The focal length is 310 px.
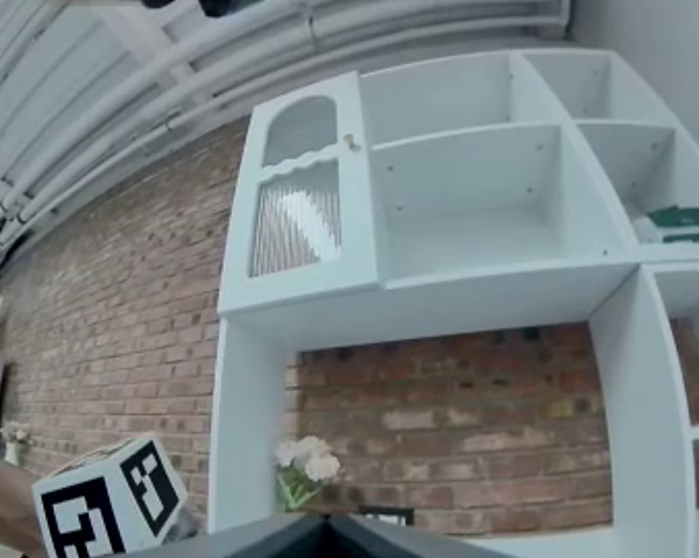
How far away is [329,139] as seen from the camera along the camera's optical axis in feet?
2.355

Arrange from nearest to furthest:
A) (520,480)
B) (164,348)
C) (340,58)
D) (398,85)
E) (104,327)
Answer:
(520,480)
(398,85)
(164,348)
(104,327)
(340,58)

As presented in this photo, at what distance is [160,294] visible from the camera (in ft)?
3.806

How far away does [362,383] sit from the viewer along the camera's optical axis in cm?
75.6

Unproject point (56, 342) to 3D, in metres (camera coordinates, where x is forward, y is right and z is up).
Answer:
(1.309, -1.626, -0.268)

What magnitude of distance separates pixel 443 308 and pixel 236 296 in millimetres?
384

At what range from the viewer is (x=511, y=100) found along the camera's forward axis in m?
0.844

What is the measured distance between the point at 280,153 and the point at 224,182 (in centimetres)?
75.3

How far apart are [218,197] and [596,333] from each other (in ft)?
4.639

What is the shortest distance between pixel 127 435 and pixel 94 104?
230.7 cm

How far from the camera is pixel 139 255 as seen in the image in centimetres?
134.3

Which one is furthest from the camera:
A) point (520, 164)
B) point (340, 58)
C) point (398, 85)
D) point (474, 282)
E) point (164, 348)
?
point (340, 58)

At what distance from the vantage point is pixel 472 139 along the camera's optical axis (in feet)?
2.101

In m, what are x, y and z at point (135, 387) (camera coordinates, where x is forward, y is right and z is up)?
(0.973, -0.809, -0.378)

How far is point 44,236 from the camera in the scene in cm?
212.0

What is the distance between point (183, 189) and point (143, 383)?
98.4 centimetres

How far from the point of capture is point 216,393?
49.9 cm

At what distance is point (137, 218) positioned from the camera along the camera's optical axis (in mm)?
1522

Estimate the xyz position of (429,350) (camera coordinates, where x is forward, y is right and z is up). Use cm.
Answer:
(75.4, 20.0, -17.2)

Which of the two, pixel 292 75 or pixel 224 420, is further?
pixel 292 75

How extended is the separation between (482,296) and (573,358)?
365mm

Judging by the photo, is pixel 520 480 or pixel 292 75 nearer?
pixel 520 480

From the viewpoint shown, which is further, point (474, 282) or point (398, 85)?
point (398, 85)
